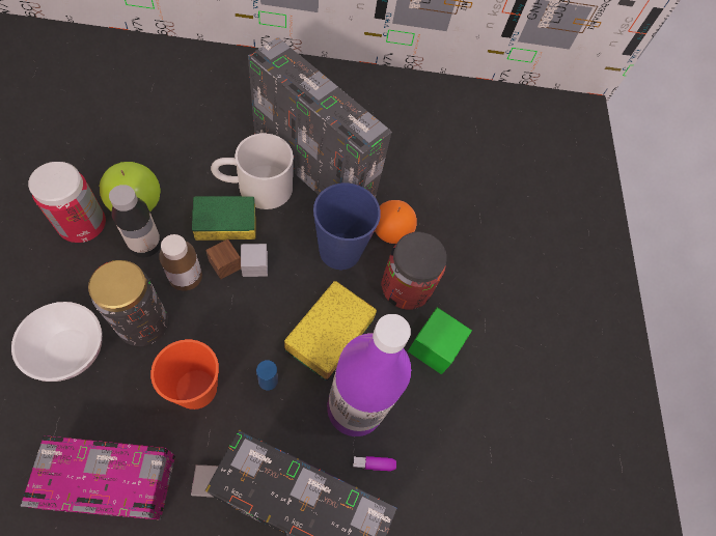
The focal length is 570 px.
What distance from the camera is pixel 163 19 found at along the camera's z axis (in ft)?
3.168

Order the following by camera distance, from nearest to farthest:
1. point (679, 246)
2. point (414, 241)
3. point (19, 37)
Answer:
point (414, 241), point (19, 37), point (679, 246)

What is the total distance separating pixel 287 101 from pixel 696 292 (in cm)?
161.0

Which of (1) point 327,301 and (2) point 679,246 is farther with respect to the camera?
(2) point 679,246

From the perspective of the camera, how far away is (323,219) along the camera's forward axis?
2.632 ft

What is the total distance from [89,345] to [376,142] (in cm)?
45.1

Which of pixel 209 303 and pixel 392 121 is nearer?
pixel 209 303

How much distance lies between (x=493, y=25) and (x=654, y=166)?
1381 mm

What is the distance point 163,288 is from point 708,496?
5.084 feet

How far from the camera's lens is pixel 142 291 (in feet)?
2.138

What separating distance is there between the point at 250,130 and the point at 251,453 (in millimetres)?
569

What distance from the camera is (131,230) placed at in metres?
0.743

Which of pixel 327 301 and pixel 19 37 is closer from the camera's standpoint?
pixel 327 301

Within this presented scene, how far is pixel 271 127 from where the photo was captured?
2.800 feet

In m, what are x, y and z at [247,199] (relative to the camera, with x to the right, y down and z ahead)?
(-0.160, -0.099, 0.834)

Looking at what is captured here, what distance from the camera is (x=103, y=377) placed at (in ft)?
2.407

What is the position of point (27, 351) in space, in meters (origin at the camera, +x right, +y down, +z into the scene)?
(-0.409, 0.104, 0.719)

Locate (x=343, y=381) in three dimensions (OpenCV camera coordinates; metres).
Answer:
(-0.014, 0.113, 0.570)

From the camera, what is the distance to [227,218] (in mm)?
817

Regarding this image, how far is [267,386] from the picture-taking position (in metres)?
0.729

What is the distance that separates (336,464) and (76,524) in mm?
303

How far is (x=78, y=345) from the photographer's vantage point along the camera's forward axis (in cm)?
74.4

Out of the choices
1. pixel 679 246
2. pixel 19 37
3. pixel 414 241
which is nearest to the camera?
pixel 414 241
